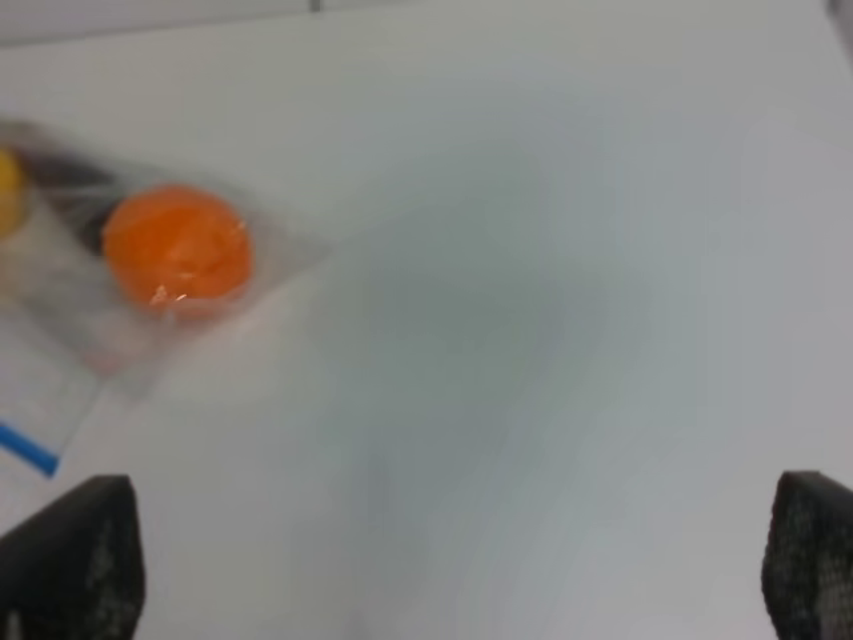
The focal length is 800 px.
To grasp the orange fruit at x=177, y=248, the jaws have to slide left.
The approach depth from the fingertips to the orange fruit at x=177, y=248 is about 31.5 cm.
